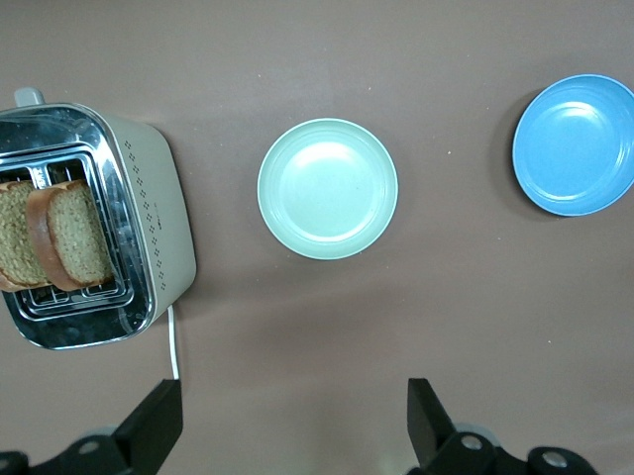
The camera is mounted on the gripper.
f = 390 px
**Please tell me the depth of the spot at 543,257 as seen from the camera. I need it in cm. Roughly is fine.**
Somewhere near 59 centimeters.

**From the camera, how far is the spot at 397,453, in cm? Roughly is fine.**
Estimated at 65 centimeters.

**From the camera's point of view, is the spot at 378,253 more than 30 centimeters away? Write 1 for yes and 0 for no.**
1

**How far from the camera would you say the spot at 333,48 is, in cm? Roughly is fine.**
Estimated at 53 centimeters.

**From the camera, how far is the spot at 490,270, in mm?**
Roughly 595 millimeters from the viewpoint.

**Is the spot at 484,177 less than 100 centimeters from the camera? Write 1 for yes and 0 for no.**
1

